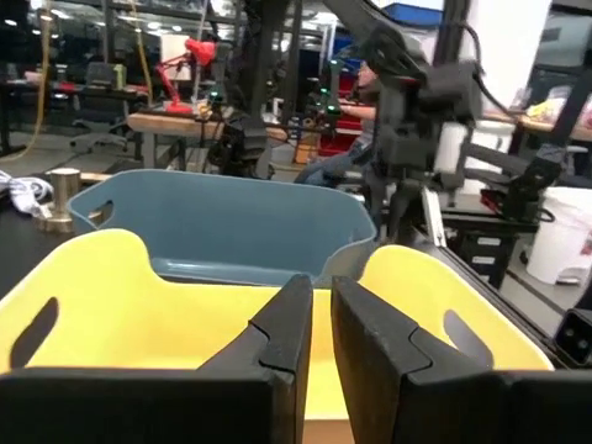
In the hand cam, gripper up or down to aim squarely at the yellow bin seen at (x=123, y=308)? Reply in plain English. In image space, the end effector points at the yellow bin after moving down.
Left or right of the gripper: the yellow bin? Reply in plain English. In the photo, the yellow bin is found to the left of the gripper.
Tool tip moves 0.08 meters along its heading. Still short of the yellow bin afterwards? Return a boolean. True
